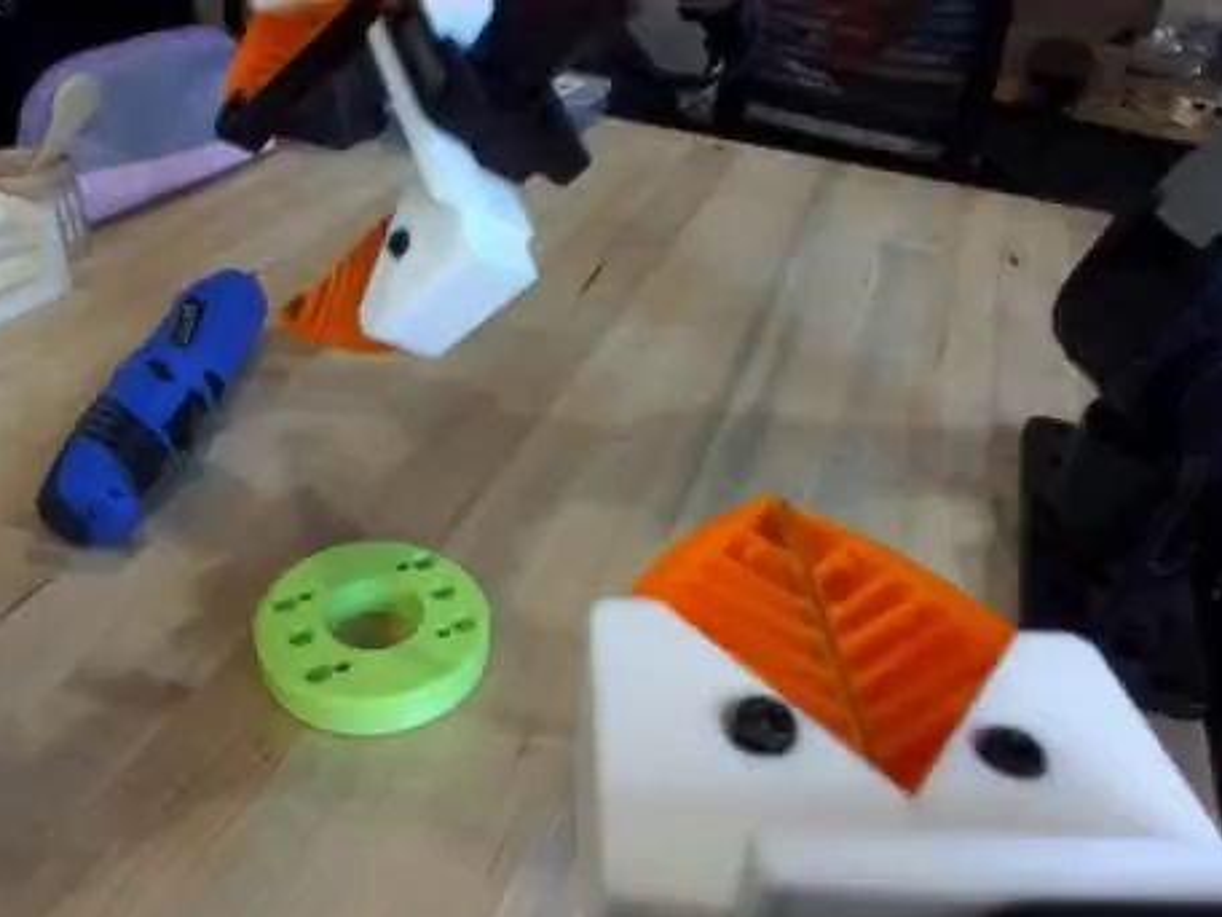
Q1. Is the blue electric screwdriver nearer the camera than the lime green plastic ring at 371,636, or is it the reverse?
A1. The lime green plastic ring

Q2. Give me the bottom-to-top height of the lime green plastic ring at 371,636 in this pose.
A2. Approximately 0.022 meters

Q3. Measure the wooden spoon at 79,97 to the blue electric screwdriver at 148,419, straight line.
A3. Approximately 0.296 meters

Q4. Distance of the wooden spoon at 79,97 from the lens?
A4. Approximately 0.609 meters

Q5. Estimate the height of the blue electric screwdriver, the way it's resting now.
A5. Approximately 0.044 meters

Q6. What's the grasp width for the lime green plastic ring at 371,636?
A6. Approximately 0.085 meters

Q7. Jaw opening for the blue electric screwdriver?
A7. Approximately 0.046 meters

